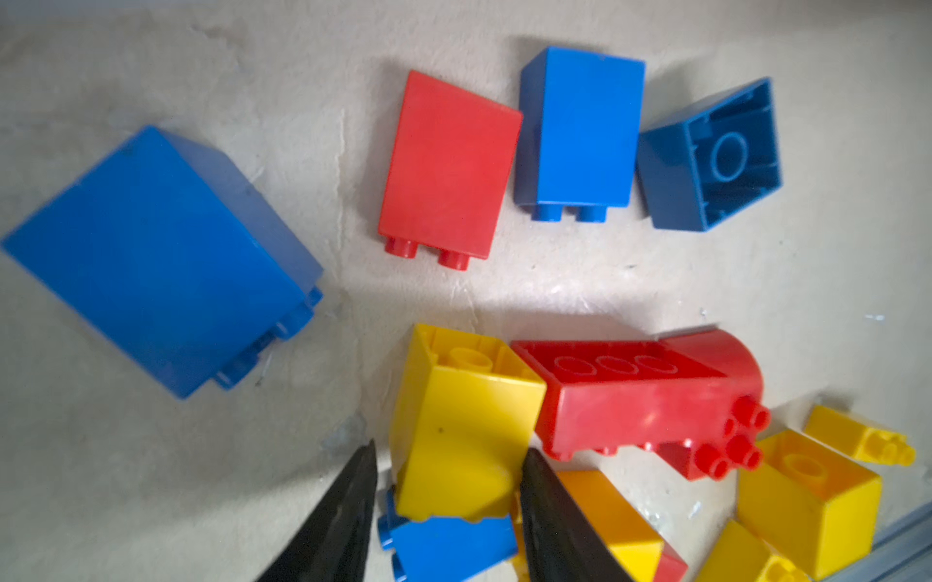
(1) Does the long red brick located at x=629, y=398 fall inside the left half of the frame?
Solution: no
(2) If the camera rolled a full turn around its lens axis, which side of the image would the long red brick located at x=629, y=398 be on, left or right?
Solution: right
